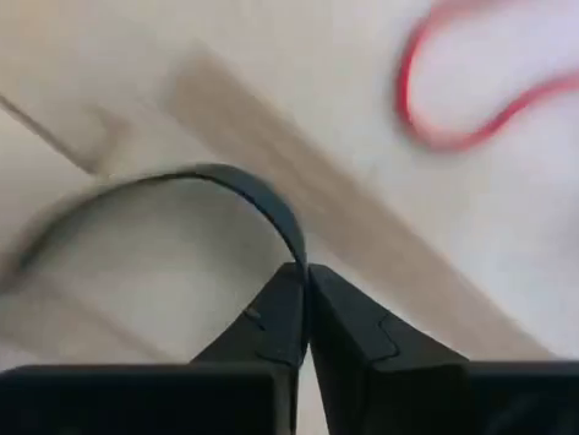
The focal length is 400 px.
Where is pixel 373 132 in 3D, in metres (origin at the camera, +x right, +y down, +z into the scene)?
(0.023, -0.023, 0.110)

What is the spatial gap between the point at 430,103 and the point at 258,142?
4.7 cm

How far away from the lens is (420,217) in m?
0.12

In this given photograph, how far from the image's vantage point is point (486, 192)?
4.55 inches

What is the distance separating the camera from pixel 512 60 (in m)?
0.11

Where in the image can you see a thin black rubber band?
[258,197]

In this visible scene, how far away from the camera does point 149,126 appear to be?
4.18 inches

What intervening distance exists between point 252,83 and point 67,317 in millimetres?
89

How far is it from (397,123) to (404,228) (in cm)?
3.0

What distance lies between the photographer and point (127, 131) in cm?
10.6

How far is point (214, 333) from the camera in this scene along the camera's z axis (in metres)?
0.12

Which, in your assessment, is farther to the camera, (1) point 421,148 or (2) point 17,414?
(1) point 421,148

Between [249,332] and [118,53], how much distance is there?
0.08m

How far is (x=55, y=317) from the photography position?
0.389ft

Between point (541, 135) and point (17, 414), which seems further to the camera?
point (541, 135)

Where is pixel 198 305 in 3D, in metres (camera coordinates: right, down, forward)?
(-0.028, 0.027, 0.120)

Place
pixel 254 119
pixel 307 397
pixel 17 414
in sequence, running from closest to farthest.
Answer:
1. pixel 17 414
2. pixel 254 119
3. pixel 307 397

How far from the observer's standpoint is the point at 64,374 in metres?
0.03
